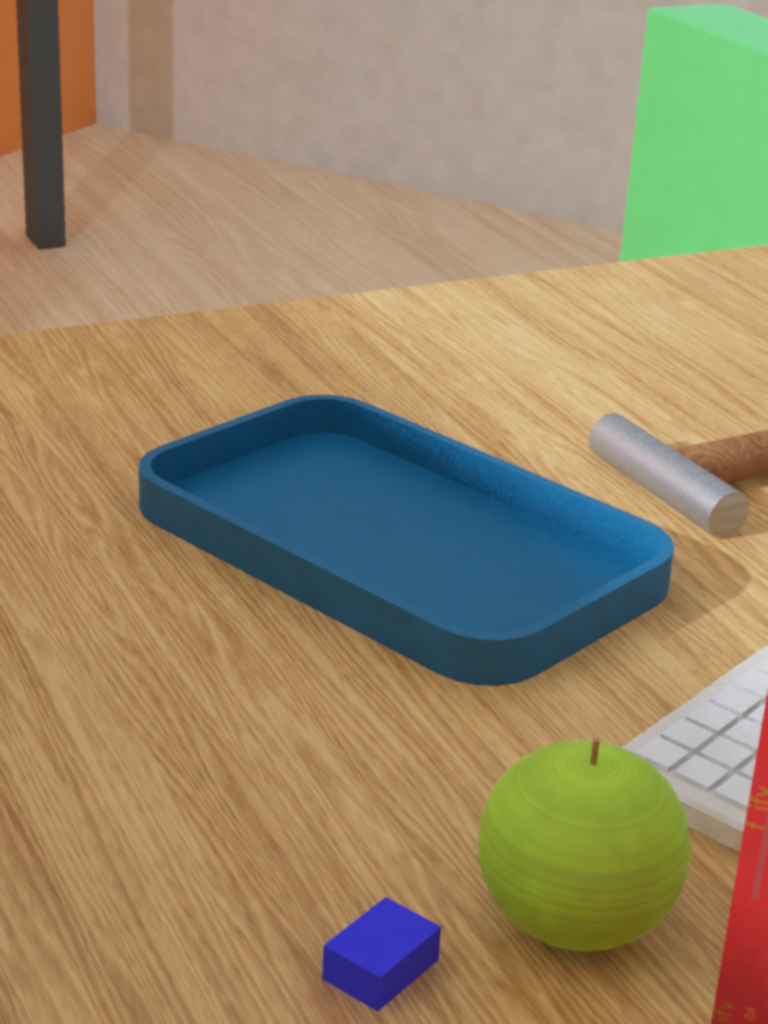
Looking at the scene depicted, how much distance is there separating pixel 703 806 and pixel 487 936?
11.2 cm

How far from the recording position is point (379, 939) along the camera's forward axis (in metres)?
0.640

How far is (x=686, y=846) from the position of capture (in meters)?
0.646

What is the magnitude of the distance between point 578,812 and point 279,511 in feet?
1.198

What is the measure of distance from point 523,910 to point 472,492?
0.381 metres

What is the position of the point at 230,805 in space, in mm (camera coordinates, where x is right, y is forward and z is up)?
(-61, 731, -118)

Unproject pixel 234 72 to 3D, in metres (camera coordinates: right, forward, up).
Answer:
(-0.353, 4.309, 1.038)

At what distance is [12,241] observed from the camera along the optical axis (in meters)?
3.734

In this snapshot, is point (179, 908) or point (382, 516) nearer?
point (179, 908)

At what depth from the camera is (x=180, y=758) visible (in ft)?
2.488

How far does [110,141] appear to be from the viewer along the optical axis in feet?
14.508

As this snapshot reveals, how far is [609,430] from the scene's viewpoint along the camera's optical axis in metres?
1.022

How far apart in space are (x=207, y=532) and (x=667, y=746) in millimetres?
274

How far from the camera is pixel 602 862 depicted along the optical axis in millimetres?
623

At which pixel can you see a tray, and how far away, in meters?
(409, 535), 0.940 meters

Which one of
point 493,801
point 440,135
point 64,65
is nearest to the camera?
point 493,801

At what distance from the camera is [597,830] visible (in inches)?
24.63

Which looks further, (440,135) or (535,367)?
(440,135)
